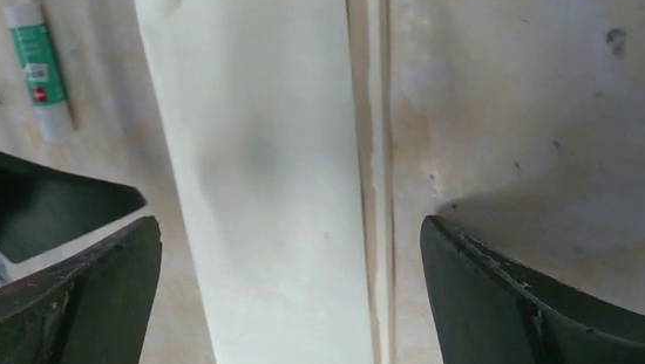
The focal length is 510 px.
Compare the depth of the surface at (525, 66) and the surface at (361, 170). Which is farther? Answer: the surface at (361, 170)
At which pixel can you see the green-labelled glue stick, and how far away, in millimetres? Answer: (39, 84), 294 mm
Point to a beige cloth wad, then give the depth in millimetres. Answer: beige cloth wad not visible
